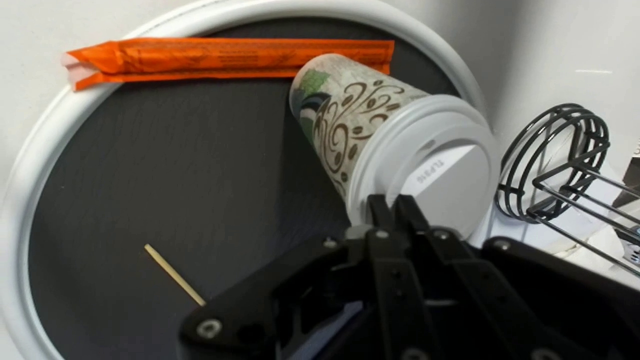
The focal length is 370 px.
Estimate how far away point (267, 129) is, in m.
0.281
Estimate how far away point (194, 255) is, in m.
0.305
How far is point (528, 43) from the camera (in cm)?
36.8
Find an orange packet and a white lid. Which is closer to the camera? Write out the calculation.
Orange packet: pixel (229, 57), depth ≈ 23.3 cm
White lid: pixel (454, 180), depth ≈ 17.5 cm
Comparison: 17.5 < 23.3
Answer: white lid
